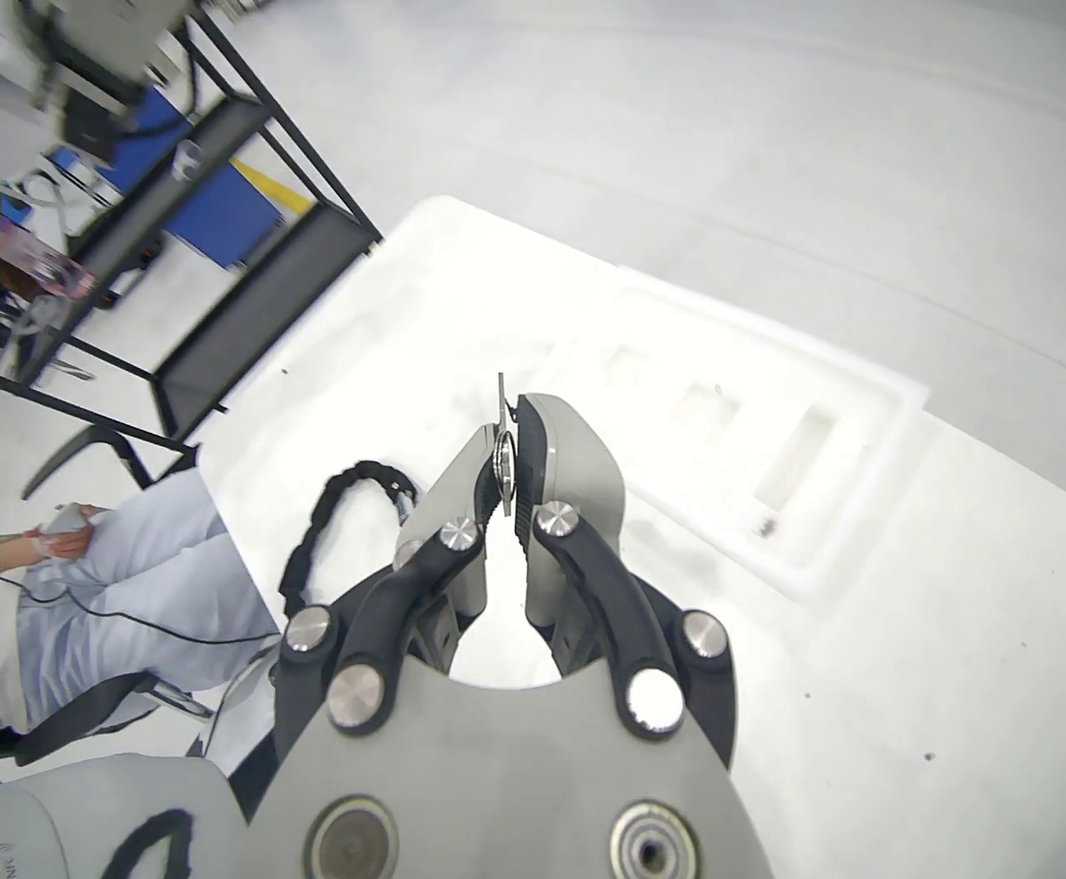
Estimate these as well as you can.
Longest side of the white foam tray — how long (cm)? Roughly is fine.
=> 30 centimetres
